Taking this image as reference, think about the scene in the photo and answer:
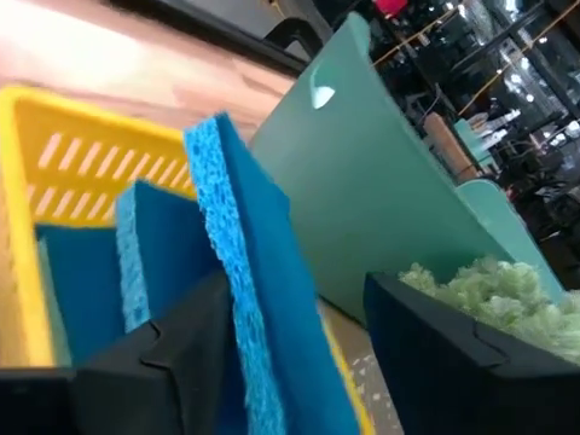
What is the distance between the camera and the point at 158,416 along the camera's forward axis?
51mm

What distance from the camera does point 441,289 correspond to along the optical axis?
197 mm

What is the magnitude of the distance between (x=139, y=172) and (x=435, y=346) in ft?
0.445

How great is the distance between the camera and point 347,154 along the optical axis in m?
0.204

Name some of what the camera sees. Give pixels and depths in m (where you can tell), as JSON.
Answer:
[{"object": "upright blue sponge", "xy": [254, 278]}, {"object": "small yellow bin", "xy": [24, 207], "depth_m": 0.096}]

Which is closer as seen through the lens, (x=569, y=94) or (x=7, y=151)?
(x=7, y=151)

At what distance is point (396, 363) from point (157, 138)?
4.77 inches

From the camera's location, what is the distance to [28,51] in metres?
0.199

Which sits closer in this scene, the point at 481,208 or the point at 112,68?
the point at 112,68

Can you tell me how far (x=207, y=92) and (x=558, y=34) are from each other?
4.781 metres

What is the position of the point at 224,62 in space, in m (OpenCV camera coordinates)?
(-0.065, -0.151, 0.379)

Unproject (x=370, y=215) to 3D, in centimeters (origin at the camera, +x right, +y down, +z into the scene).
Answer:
(4.2, -0.1, 21.2)

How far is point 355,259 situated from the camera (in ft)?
0.776

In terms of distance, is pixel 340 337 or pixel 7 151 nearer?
pixel 7 151

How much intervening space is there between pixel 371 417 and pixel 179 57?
0.292 meters

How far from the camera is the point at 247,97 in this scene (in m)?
0.374

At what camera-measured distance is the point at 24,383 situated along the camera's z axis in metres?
0.033

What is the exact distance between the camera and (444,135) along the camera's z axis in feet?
5.691
